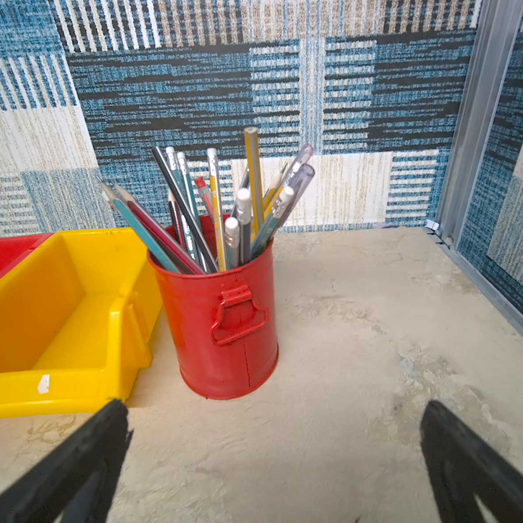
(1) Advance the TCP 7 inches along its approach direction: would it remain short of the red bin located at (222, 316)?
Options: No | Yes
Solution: No
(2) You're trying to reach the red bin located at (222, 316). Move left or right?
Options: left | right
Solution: left
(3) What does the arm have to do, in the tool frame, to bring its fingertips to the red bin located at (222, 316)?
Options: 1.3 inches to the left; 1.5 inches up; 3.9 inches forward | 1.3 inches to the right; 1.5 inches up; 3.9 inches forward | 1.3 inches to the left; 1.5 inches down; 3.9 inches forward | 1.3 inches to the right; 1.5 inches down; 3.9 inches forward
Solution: 1.3 inches to the left; 1.5 inches down; 3.9 inches forward
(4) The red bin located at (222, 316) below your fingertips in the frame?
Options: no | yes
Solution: no
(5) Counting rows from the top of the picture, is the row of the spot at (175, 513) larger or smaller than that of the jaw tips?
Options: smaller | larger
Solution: larger
